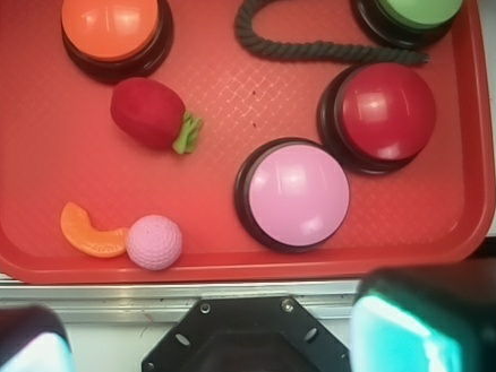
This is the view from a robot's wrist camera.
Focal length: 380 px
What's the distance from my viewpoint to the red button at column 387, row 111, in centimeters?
Depth: 26.0cm.

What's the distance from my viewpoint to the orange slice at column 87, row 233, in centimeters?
Depth: 28.4cm.

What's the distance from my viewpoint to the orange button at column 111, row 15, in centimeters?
Depth: 26.1cm.

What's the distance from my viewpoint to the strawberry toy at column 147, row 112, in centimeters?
Depth: 25.0cm.

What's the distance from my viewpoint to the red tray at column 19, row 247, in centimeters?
Depth: 29.0cm.

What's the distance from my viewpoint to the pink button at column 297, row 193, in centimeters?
Depth: 25.8cm.

